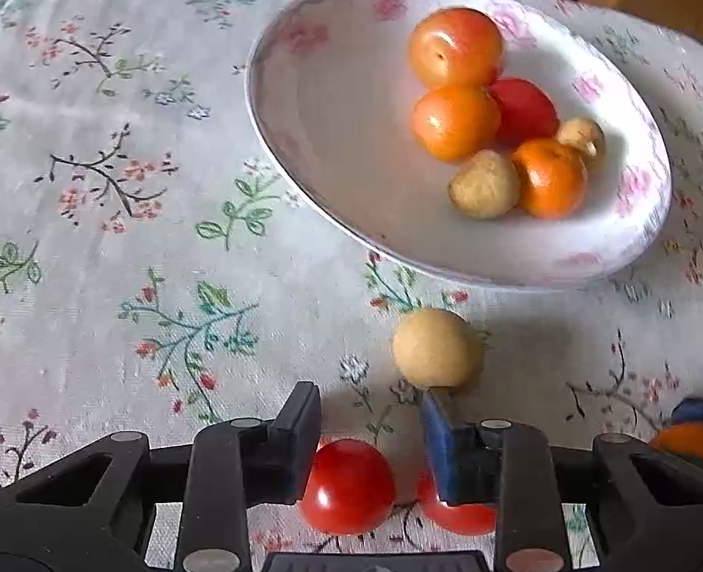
The estimated depth of the red tomato at (348,484) from the camera is 14 centimeters.
The white floral plate at (348,189) lies at roughly 20 centimeters from the camera.
Out of the floral tablecloth at (10,218) and the spot at (332,564), the one further from the camera is the floral tablecloth at (10,218).
In this image, the depth of the tan fruit at (437,347) is roughly 16 centimeters.
For the spot at (394,339) versus the spot at (103,155), closer to the camera is the spot at (394,339).
